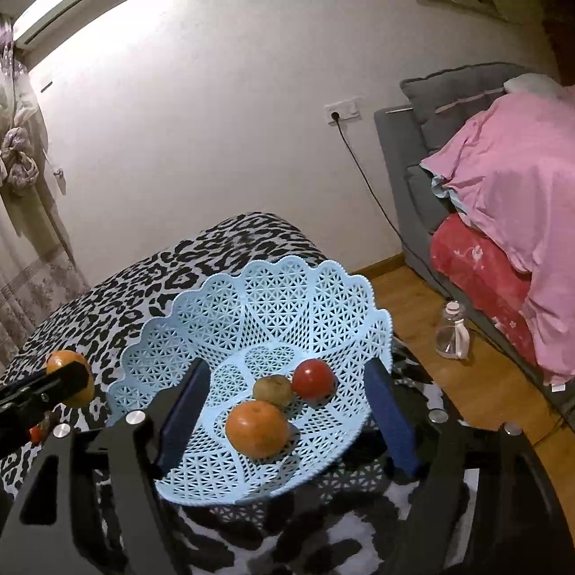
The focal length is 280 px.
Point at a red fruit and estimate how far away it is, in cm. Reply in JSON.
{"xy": [312, 378], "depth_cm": 17.8}
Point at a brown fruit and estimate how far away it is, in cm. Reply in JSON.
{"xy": [272, 389], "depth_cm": 18.0}
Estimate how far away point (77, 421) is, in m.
0.231
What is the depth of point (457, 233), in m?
0.946
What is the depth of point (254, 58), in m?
0.900
